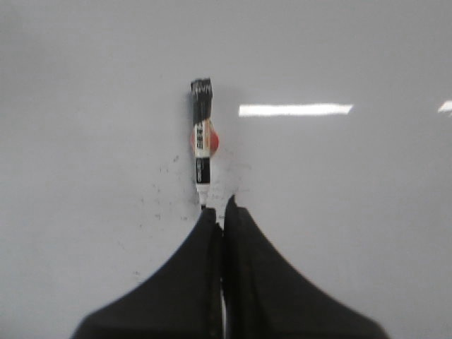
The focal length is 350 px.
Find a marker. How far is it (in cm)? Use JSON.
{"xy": [201, 87], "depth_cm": 33.5}
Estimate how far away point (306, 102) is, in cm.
36.6
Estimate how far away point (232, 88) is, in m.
0.363
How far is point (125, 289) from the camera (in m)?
0.381
